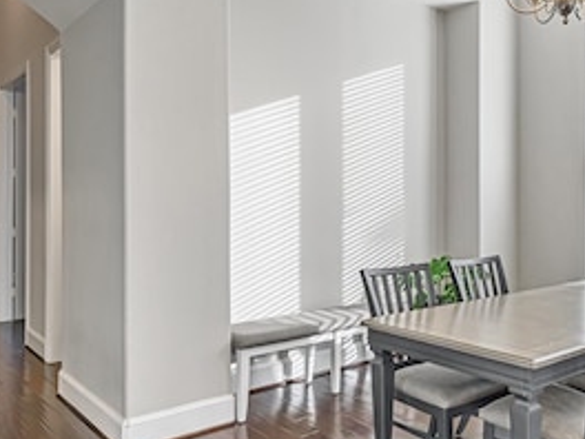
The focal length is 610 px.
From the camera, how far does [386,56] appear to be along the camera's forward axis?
4912 mm

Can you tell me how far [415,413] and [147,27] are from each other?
8.54 ft

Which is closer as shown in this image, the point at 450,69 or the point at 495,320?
the point at 495,320

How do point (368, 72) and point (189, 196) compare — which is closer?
point (189, 196)

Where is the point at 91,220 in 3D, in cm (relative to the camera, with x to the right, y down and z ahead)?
(-111, 0, 369)

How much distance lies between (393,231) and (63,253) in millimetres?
2440

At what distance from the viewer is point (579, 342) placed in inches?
83.4

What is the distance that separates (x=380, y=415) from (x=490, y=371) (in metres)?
0.72

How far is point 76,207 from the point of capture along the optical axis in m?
3.96

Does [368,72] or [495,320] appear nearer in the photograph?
[495,320]

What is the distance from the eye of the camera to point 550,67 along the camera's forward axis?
494 cm

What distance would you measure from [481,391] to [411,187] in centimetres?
276

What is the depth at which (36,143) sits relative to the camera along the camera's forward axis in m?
5.24

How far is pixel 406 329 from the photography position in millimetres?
2423

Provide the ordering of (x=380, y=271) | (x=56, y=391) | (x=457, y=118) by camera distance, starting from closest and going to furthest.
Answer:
(x=380, y=271)
(x=56, y=391)
(x=457, y=118)

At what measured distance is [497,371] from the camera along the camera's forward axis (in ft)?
6.80

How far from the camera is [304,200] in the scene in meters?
4.54

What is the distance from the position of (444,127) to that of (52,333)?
354cm

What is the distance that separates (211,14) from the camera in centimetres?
346

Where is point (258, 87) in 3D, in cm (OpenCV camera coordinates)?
(-21, -92, 426)

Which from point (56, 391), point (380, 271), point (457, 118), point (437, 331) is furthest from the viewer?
point (457, 118)

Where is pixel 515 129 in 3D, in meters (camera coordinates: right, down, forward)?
(2.00, -0.80, 5.21)

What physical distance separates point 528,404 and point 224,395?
1.99 metres
